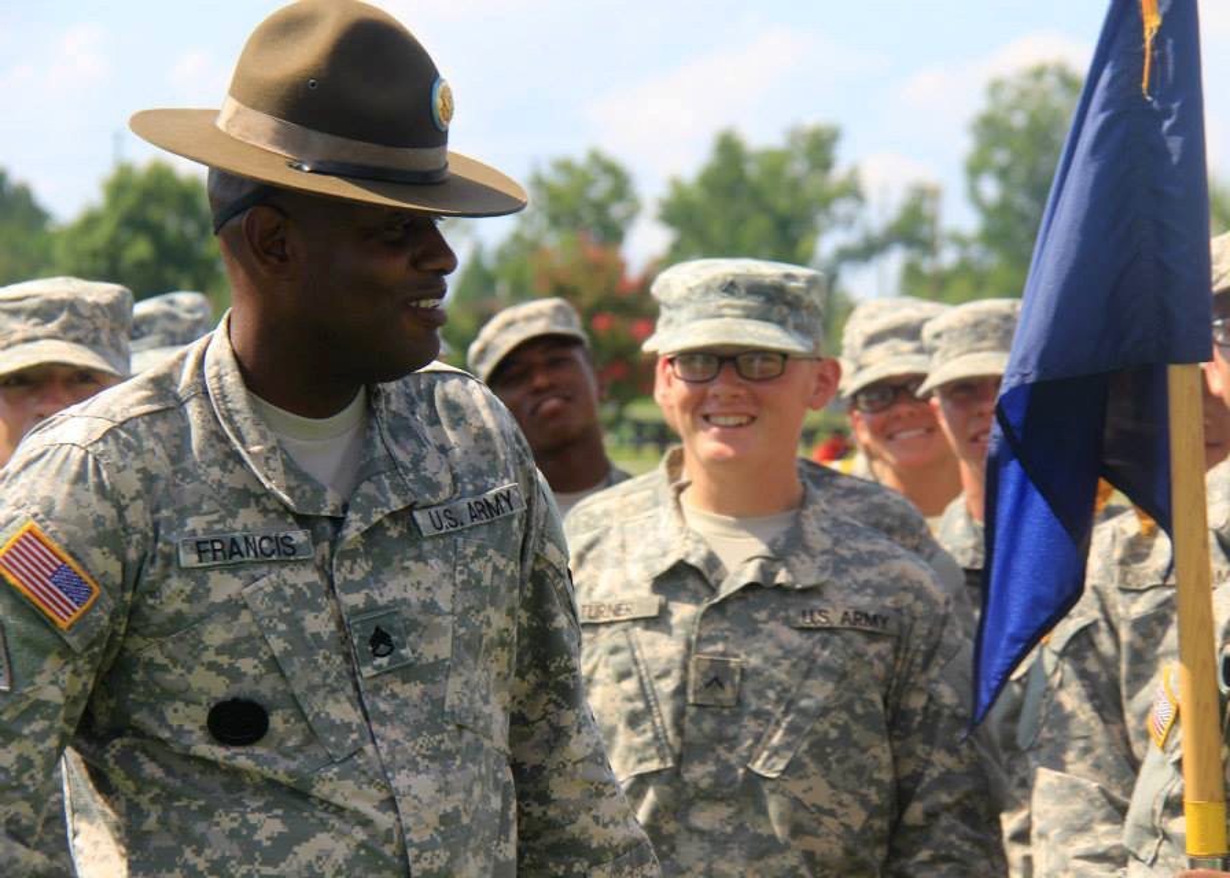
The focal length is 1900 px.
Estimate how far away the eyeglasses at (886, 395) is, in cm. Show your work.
Edges: (849, 403), (924, 378)
Actual size: about 33.2 cm
Apparent size = sqrt((924 - 849)^2 + (403 - 378)^2) = 79 px
Distance from the camera = focal length * actual size / apparent size = 1900 * 33.2 / 79 = 798.5 cm
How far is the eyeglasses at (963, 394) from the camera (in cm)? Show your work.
Edges: (933, 391), (998, 392)
Actual size: about 23.8 cm
Apparent size = sqrt((998 - 933)^2 + (392 - 391)^2) = 65 px
Distance from the camera = focal length * actual size / apparent size = 1900 * 23.8 / 65 = 695.7 cm
